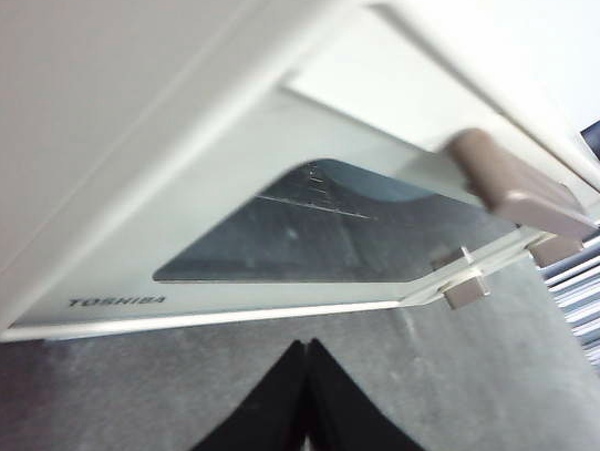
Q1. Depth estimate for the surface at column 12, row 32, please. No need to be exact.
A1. around 18 cm

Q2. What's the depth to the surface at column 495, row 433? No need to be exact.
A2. around 50 cm

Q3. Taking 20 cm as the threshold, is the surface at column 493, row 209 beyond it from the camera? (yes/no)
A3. no

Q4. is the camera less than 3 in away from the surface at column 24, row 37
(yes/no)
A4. no

